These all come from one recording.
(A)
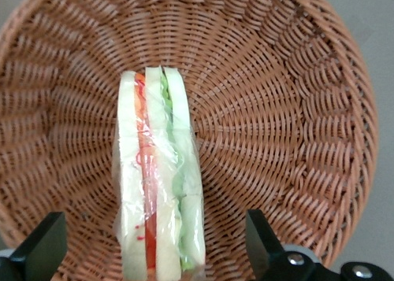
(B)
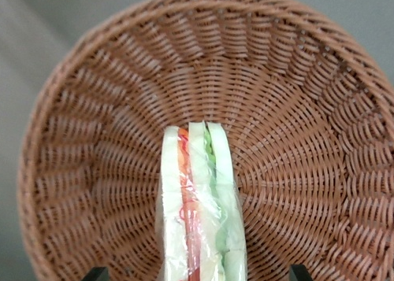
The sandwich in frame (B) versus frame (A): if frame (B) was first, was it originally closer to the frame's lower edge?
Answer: Yes
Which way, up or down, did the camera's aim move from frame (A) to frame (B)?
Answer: Up
